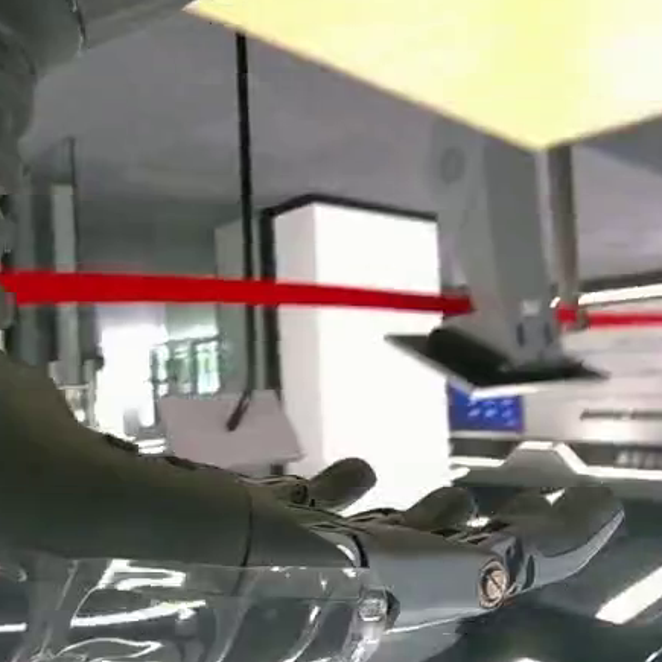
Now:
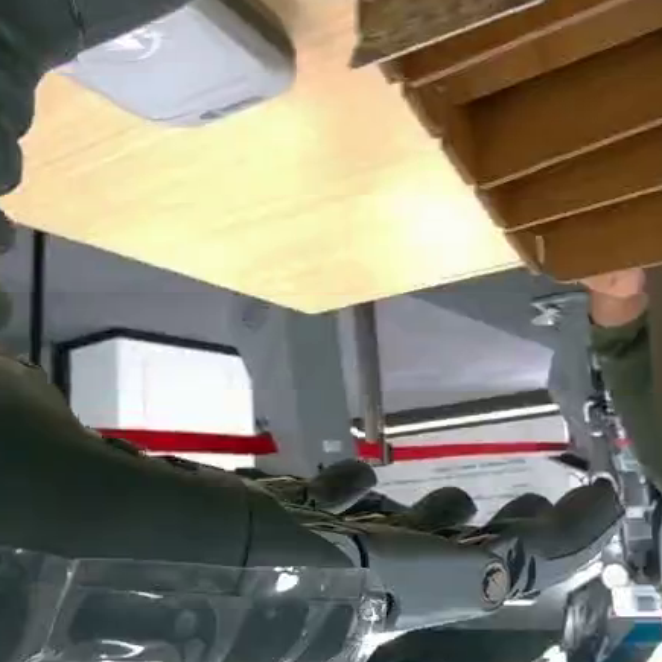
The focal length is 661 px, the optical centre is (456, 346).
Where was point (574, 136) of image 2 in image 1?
out of view
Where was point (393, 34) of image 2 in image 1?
out of view
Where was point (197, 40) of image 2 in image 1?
out of view
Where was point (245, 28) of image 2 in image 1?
out of view
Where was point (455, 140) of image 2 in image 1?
out of view
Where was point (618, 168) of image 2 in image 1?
out of view
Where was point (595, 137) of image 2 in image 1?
out of view
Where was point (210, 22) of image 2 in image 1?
out of view
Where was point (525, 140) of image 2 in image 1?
out of view
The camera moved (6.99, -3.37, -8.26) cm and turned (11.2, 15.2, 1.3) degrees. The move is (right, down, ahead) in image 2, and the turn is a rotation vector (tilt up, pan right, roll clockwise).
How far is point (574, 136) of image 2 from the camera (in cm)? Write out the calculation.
Match in image 1: out of view, so can't triangulate
Depth: about 23.9 cm
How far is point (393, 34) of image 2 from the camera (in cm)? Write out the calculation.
Match in image 1: out of view, so can't triangulate
Depth: about 17.5 cm
